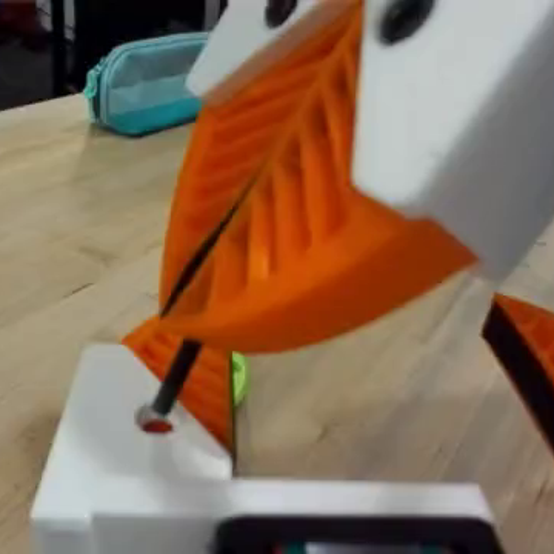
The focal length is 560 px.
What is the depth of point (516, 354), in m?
0.125
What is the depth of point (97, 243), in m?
0.483
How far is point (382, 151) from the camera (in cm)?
10.1
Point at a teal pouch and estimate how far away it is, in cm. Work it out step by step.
Pixel: (143, 80)
Edge pixels: (142, 39), (158, 131)
Apparent size = √((158 - 142)² + (131 - 39)²) = 93 px
Physical size ≈ 10.5 cm
Distance = focal length · physical size / apparent size = 560 · 10.5 / 93 = 63.2 cm
